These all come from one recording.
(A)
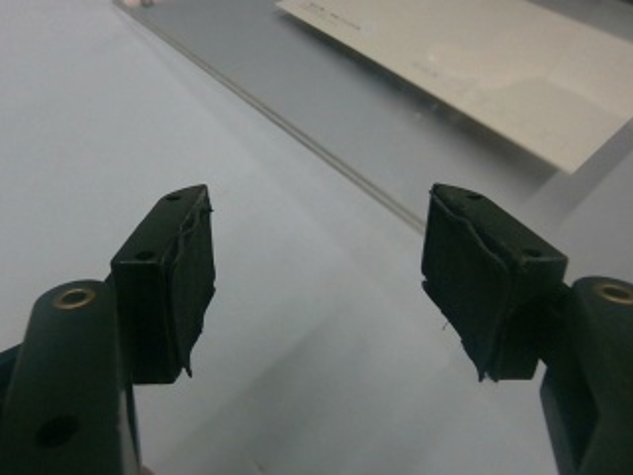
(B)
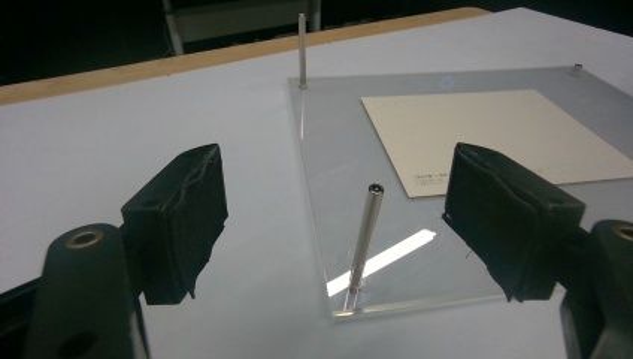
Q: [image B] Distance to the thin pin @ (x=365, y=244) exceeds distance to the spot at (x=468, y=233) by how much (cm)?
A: 4.5 cm
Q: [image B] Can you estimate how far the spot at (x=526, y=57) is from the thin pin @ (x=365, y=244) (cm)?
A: 40.2 cm
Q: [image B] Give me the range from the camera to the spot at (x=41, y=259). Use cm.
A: 17.1 cm
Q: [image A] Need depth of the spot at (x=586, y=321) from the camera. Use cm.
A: 6.9 cm
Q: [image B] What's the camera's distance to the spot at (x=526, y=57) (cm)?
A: 40.5 cm
